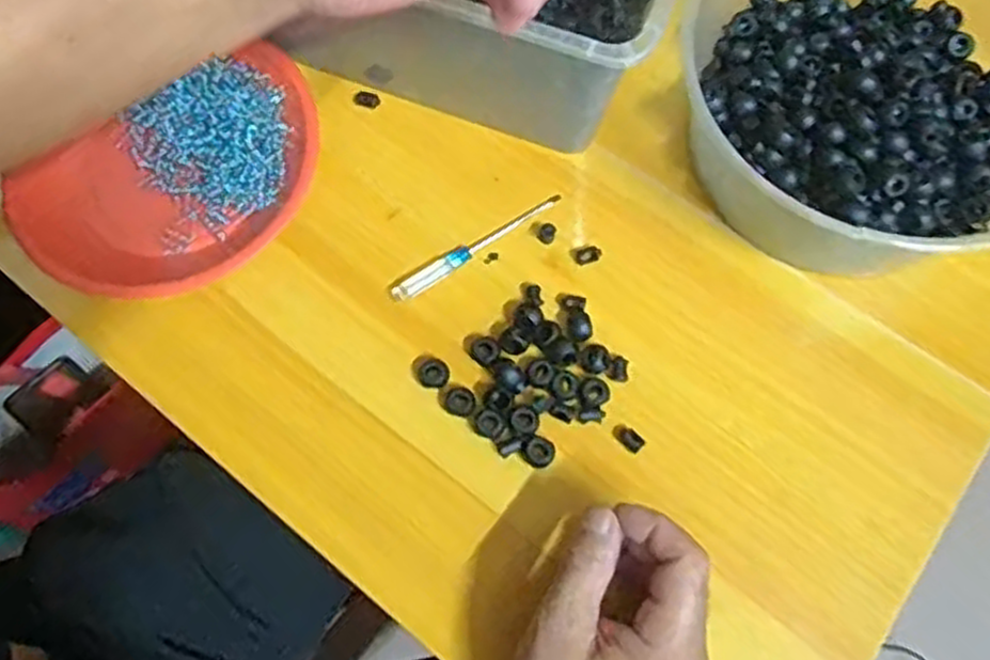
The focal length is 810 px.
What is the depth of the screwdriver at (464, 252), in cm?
51.2
